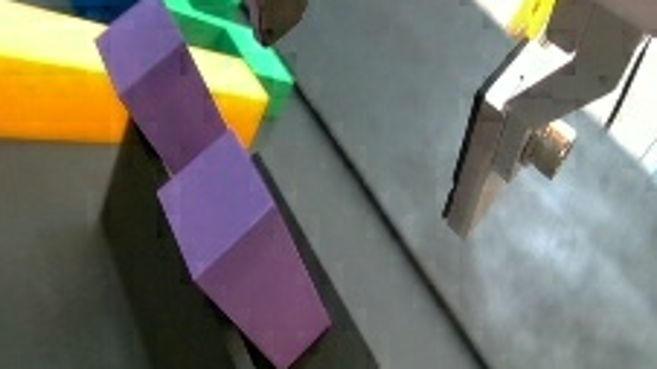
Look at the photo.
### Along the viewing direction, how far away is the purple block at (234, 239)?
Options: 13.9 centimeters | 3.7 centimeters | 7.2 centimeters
13.9 centimeters

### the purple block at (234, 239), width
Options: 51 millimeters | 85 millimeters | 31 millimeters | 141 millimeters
31 millimeters

